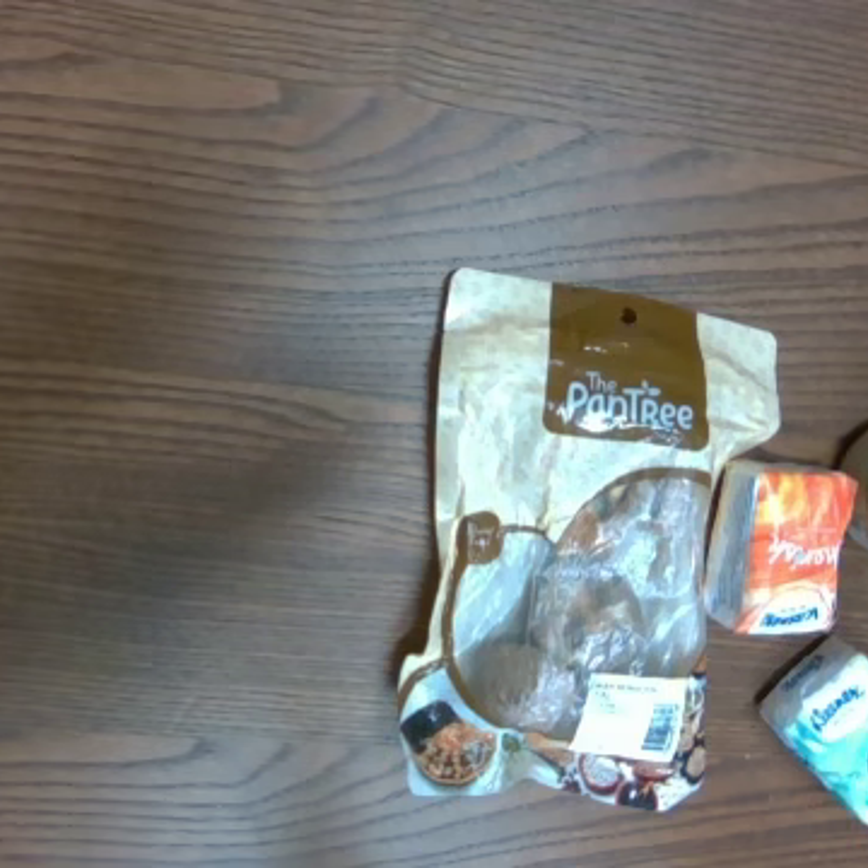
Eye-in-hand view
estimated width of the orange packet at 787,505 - 5.4 centimeters
